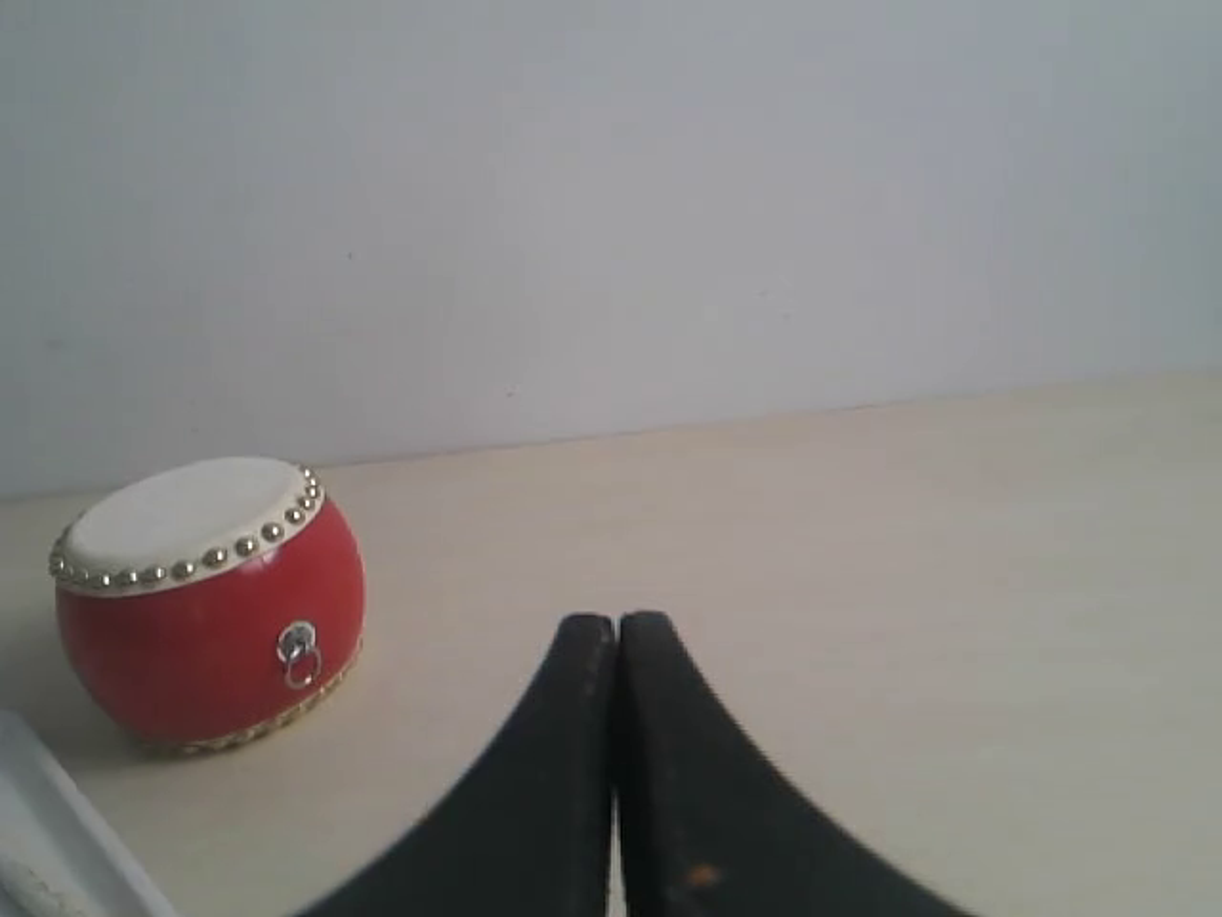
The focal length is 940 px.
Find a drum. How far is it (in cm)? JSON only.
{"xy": [210, 612], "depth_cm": 41.2}
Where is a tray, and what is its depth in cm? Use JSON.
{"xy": [39, 841], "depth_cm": 39.2}
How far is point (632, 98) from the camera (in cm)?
61.9
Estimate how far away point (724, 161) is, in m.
0.636
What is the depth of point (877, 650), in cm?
44.3
